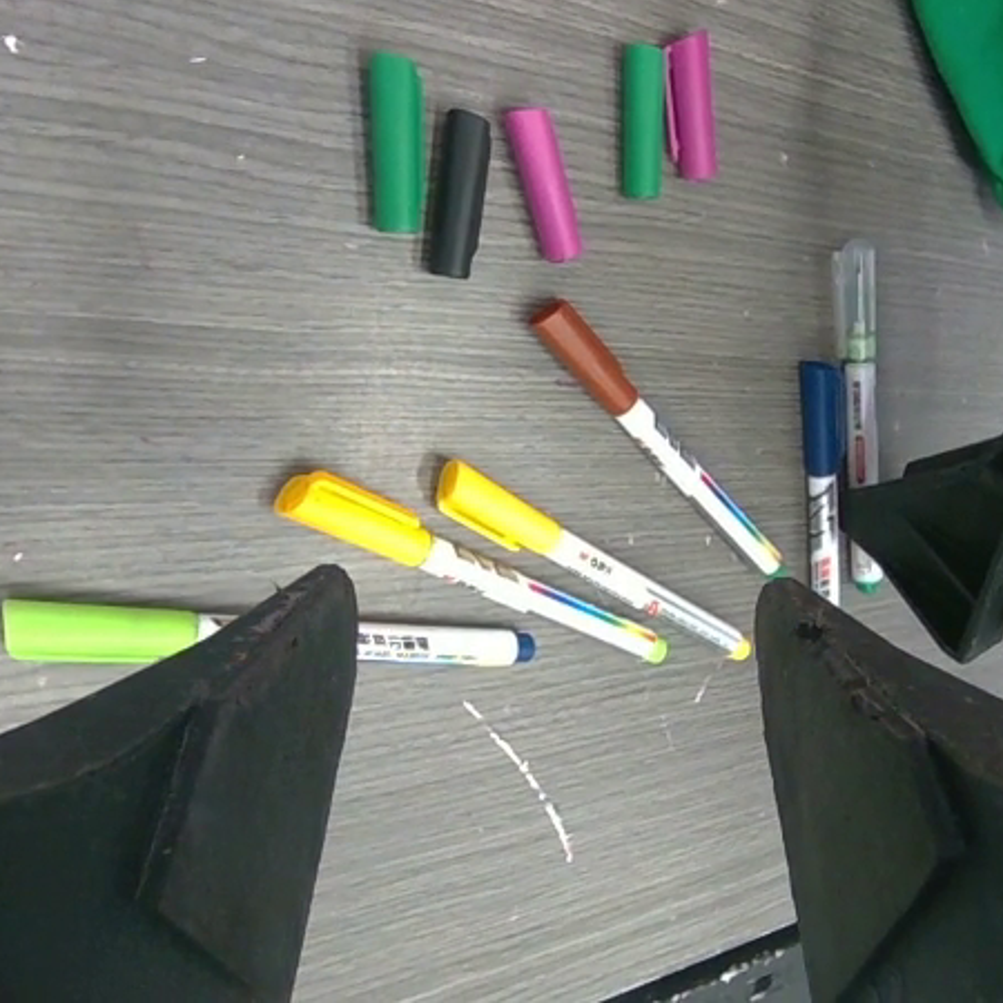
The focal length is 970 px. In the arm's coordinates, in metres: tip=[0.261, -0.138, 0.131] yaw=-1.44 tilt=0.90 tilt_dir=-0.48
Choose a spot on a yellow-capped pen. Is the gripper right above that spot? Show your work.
Yellow-capped pen: at (473, 500)
Spot straight below the gripper: (298, 483)
Error right in the picture ~ 0.048 m
Error up in the picture ~ -0.009 m
Picture right, in the arm's axes = (cos(yaw), sin(yaw)) = (cos(-1.44), sin(-1.44)) = (0.130, -0.991)
Picture up, in the arm's axes = (-sin(yaw), cos(yaw)) = (0.991, 0.130)
Move = error right * picture right + error up * picture up = 0.048 * (0.130, -0.991) + (-0.009) * (0.991, 0.130) = (-0.003, -0.049) m
Target = tip + move = (0.261, -0.138) + (-0.003, -0.049) = (0.258, -0.187) m
Distance to move = sqrt((-0.003)**2 + (-0.049)**2) = 0.049 m
Lined up (within 0.02 m)? 0.049 >= 0.02, so no
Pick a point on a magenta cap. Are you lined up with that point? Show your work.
Magenta cap: at (531, 128)
Spot straight below the gripper: (298, 483)
Error right in the picture ~ 0.065 m
Error up in the picture ~ 0.089 m
Picture right, in the arm's axes = (cos(yaw), sin(yaw)) = (cos(-1.44), sin(-1.44)) = (0.130, -0.991)
Picture up, in the arm's axes = (-sin(yaw), cos(yaw)) = (0.991, 0.130)
Move = error right * picture right + error up * picture up = 0.065 * (0.130, -0.991) + 0.089 * (0.991, 0.130) = (0.097, -0.053) m
Target = tip + move = (0.261, -0.138) + (0.097, -0.053) = (0.358, -0.191) m
Distance to move = sqrt(0.097**2 + (-0.053)**2) = 0.111 m
Lined up (within 0.02 m)? 0.111 >= 0.02, so no
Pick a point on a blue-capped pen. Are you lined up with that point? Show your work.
Blue-capped pen: at (821, 380)
Spot straight below the gripper: (298, 483)
Error right in the picture ~ 0.188 m
Error up in the picture ~ 0.017 m
Picture right, in the arm's axes = (cos(yaw), sin(yaw)) = (cos(-1.44), sin(-1.44)) = (0.130, -0.991)
Picture up, in the arm's axes = (-sin(yaw), cos(yaw)) = (0.991, 0.130)
Move = error right * picture right + error up * picture up = 0.188 * (0.130, -0.991) + 0.017 * (0.991, 0.130) = (0.041, -0.184) m
Target = tip + move = (0.261, -0.138) + (0.041, -0.184) = (0.302, -0.322) m
Distance to move = sqrt(0.041**2 + (-0.184)**2) = 0.189 m
Lined up (within 0.02 m)? 0.189 >= 0.02, so no
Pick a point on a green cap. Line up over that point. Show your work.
Green cap: at (643, 61)
Spot straight below the gripper: (298, 483)
Error right in the picture ~ 0.102 m
Error up in the picture ~ 0.111 m
Picture right, in the arm's axes = (cos(yaw), sin(yaw)) = (cos(-1.44), sin(-1.44)) = (0.130, -0.991)
Picture up, in the arm's axes = (-sin(yaw), cos(yaw)) = (0.991, 0.130)
Move = error right * picture right + error up * picture up = 0.102 * (0.130, -0.991) + 0.111 * (0.991, 0.130) = (0.123, -0.087) m
Target = tip + move = (0.261, -0.138) + (0.123, -0.087) = (0.384, -0.225) m
Distance to move = sqrt(0.123**2 + (-0.087)**2) = 0.151 m
Lined up already (within 0.02 m)? 0.151 >= 0.02, so no
